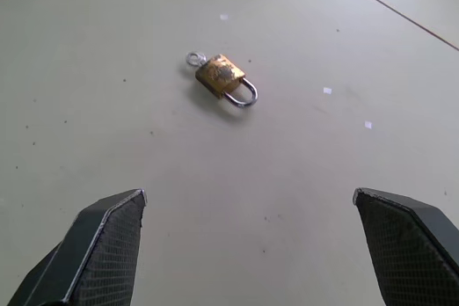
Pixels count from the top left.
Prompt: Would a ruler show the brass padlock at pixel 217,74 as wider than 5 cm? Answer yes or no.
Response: No

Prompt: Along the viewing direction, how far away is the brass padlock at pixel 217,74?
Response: It's roughly 20.6 cm from the lens.

